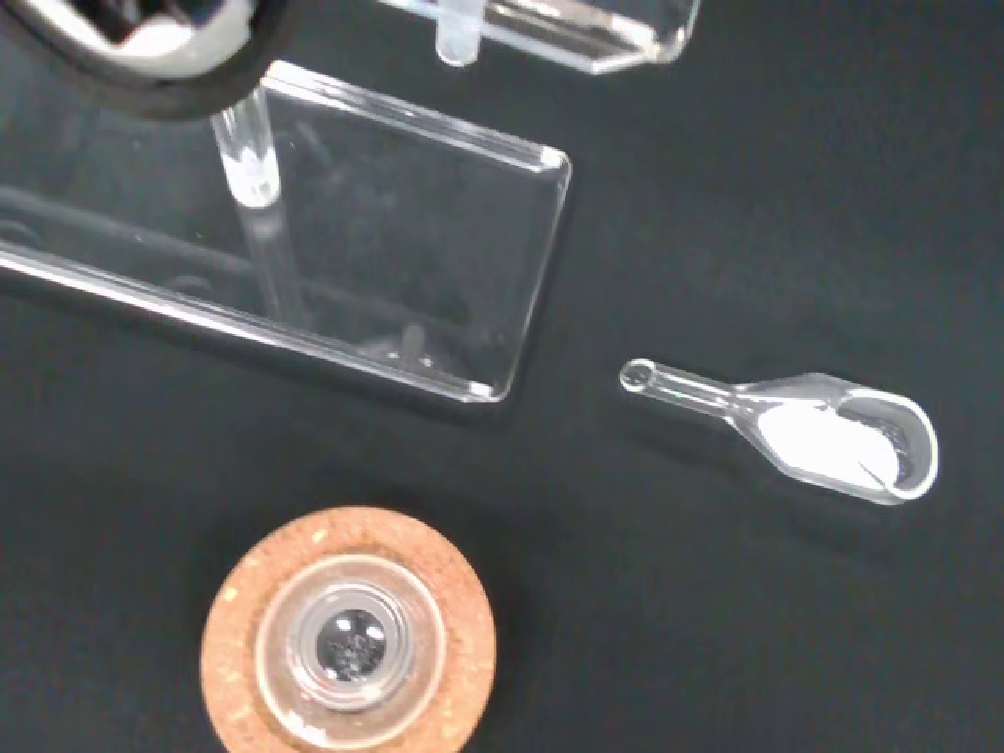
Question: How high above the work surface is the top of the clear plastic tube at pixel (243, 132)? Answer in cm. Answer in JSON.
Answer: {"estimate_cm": 5.2}

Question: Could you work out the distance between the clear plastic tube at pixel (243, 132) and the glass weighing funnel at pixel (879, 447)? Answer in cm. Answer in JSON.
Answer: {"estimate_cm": 22.4}

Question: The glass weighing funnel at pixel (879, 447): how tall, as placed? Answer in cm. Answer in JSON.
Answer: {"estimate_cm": 2.3}

